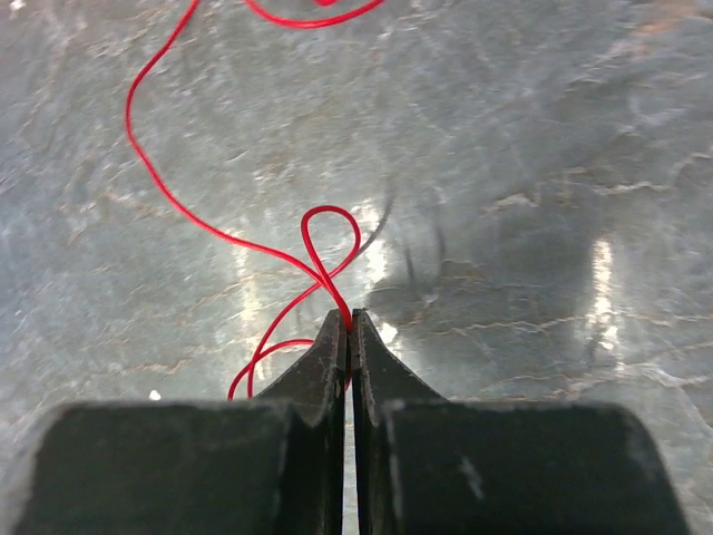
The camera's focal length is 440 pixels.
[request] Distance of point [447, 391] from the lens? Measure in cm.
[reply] 8 centimetres
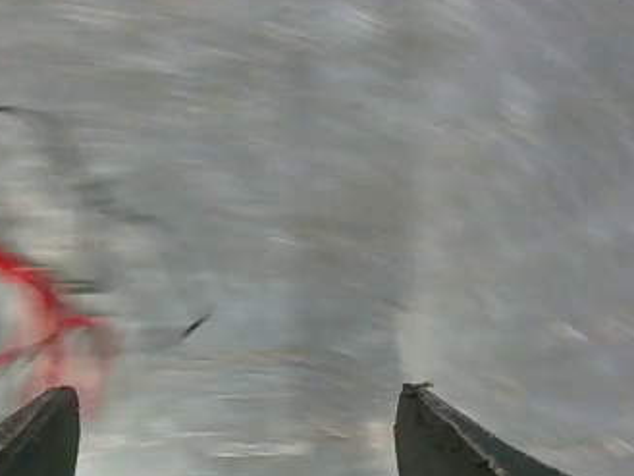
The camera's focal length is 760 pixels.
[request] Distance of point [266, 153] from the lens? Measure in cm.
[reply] 25 centimetres
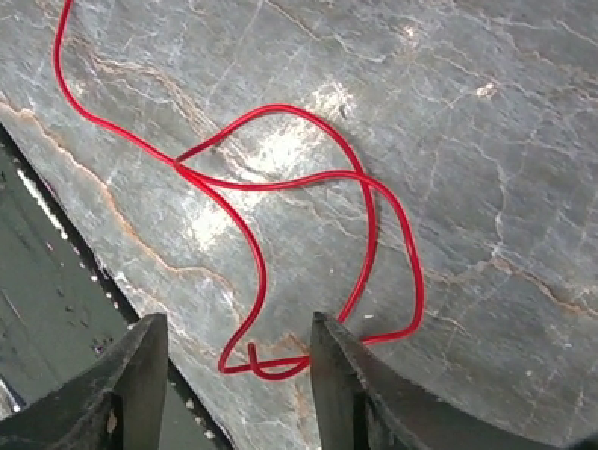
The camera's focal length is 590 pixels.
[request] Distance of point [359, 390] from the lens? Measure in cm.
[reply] 10 centimetres
